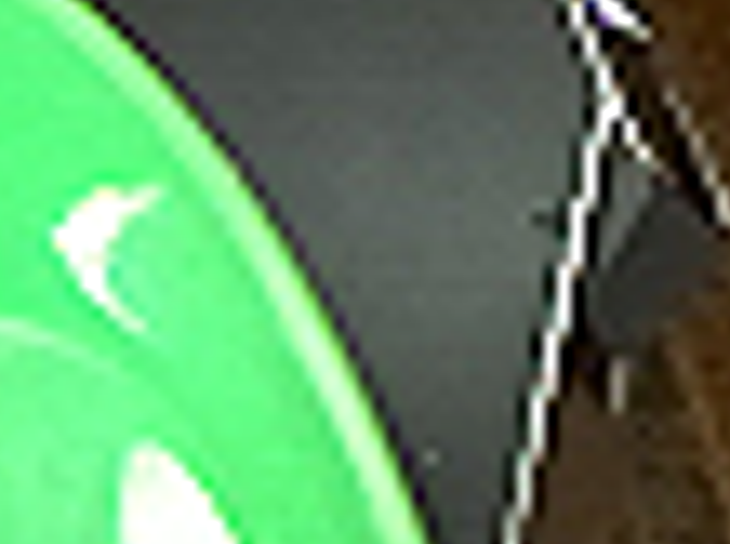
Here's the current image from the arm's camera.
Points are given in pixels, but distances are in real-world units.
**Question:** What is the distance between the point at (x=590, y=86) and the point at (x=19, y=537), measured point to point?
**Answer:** 37.4 cm

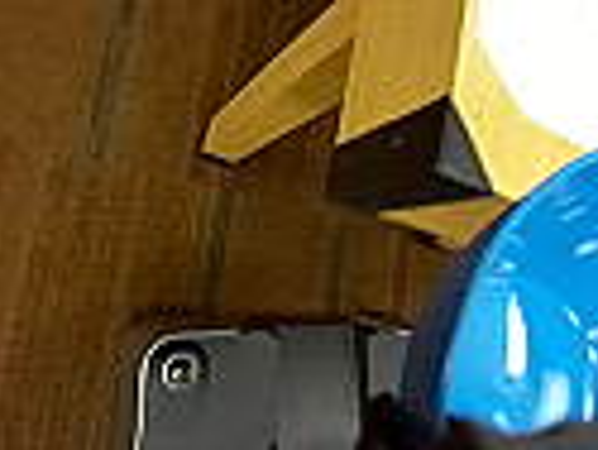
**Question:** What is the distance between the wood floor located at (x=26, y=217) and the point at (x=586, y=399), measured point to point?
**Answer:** 93.1 cm

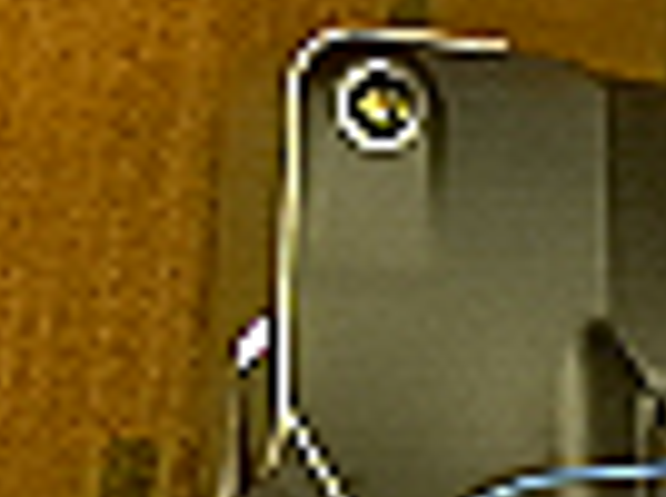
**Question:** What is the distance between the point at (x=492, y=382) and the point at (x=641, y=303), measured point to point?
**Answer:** 12.8 cm

